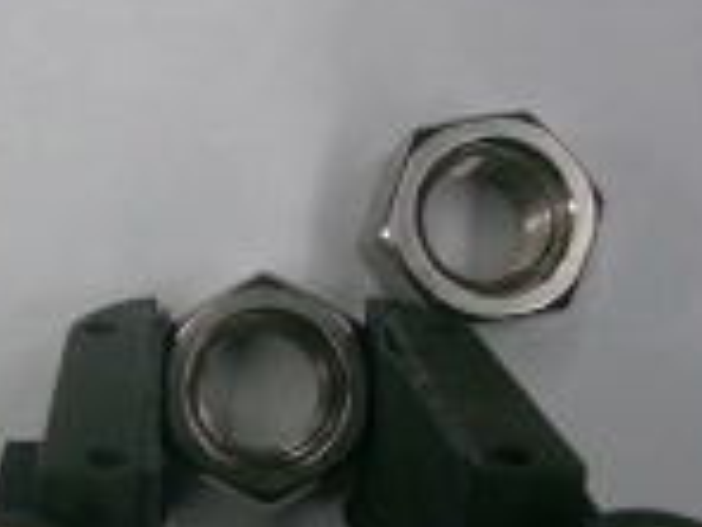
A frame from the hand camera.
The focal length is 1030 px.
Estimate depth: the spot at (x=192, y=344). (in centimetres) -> 9.6
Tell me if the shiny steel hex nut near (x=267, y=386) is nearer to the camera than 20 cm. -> yes
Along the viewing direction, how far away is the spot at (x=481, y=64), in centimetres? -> 12.0
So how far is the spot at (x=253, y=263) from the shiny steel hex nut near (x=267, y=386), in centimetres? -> 1.5
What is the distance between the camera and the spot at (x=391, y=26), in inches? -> 4.7
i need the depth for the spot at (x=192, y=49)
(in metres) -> 0.114
